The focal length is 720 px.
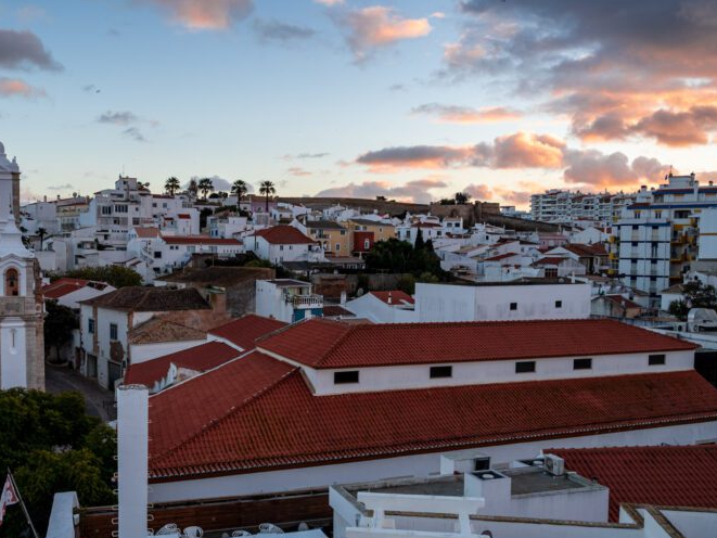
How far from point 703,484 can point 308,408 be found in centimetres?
932

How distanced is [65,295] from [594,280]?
4521 centimetres

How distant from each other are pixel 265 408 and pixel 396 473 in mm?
3806

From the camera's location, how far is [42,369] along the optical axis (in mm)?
32459

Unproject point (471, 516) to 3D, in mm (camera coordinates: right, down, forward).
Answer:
(1514, 3361, 9773)

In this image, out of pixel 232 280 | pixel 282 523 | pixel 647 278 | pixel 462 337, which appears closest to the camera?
pixel 282 523

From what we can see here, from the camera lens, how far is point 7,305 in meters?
31.9

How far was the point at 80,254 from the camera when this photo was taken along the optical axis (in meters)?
77.2

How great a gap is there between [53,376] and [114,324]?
7349 mm

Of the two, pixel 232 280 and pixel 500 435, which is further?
pixel 232 280

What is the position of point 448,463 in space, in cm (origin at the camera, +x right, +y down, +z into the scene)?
(171, 375, 1388)

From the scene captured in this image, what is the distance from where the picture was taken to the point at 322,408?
19.4 m

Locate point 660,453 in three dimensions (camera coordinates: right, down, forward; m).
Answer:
(6.65, 4.12, 16.49)

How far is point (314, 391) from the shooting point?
1989cm

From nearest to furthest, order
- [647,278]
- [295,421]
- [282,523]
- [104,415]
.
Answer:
[282,523] < [295,421] < [104,415] < [647,278]

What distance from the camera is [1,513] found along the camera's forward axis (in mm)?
13029

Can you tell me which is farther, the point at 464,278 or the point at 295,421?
the point at 464,278

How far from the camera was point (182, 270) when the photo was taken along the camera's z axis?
63734 millimetres

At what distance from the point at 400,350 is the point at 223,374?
563 centimetres

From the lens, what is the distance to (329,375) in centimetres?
2001

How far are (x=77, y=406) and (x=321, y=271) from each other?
49.9 meters

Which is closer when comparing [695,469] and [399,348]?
[695,469]

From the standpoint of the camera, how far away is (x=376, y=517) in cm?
872
